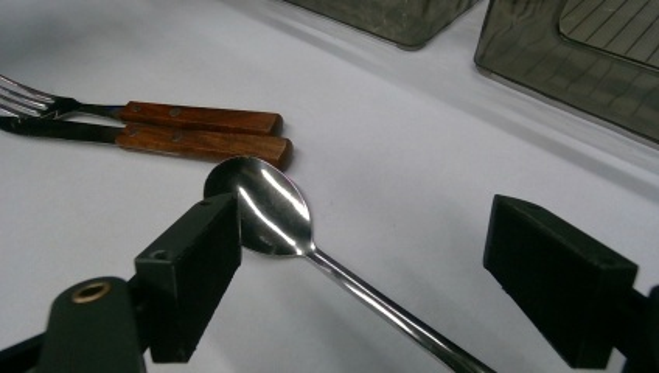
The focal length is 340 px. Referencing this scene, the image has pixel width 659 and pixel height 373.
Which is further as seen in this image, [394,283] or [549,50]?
[549,50]

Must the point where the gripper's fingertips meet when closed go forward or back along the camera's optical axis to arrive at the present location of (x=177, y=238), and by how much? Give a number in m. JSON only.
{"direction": "back", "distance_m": 0.047}

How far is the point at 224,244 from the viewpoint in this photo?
0.078 m

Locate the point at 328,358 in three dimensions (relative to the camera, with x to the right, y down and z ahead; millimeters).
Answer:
(0, 57, 112)

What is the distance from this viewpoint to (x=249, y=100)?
19.8 cm

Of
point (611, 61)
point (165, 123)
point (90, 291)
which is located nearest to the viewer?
point (90, 291)

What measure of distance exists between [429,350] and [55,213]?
0.180 metres

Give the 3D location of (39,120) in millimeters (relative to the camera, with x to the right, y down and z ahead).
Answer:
(-174, -40, 201)

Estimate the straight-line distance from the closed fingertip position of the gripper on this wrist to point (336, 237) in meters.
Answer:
0.031

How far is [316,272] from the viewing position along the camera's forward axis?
0.131 m

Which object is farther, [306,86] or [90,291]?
[306,86]

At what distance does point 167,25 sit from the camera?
0.876 ft

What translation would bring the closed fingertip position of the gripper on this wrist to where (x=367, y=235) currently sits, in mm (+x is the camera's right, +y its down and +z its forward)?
(7, 13, 25)

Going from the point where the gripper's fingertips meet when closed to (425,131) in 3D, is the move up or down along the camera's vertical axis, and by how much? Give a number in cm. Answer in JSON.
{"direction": "up", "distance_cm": 3.4}

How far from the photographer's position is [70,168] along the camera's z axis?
0.598 ft

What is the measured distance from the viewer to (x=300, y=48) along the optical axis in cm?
22.3

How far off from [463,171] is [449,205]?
2.0cm

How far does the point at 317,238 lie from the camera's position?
140 mm

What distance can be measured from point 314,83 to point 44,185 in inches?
6.14

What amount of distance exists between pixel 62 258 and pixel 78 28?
23.3cm

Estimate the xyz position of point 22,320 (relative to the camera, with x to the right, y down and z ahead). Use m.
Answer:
(-0.121, 0.053, 0.133)

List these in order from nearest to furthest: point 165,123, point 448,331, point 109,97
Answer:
point 448,331, point 165,123, point 109,97

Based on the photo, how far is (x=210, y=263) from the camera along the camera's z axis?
0.071 metres

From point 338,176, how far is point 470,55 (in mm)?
115

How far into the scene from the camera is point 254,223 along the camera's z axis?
137mm

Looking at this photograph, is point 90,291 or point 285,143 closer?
point 90,291

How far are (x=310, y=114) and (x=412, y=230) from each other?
0.286ft
